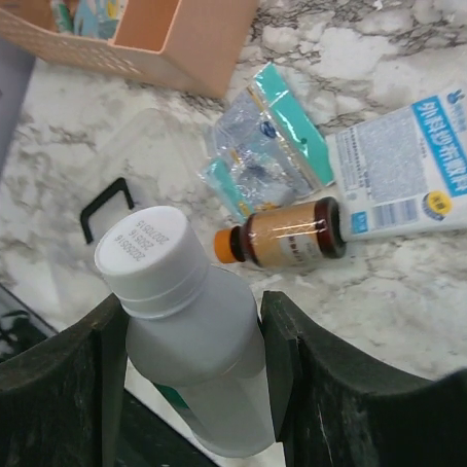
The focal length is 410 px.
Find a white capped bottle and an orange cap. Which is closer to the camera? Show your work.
White capped bottle: pixel (179, 309), depth ≈ 11.4 cm
Orange cap: pixel (223, 246), depth ≈ 32.2 cm
Compare the depths: 11.4 < 32.2
Answer: white capped bottle
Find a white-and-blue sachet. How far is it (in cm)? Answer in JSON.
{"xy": [421, 154], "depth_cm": 26.8}
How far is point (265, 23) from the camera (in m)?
0.364
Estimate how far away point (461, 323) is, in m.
0.260
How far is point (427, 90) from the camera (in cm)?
28.5
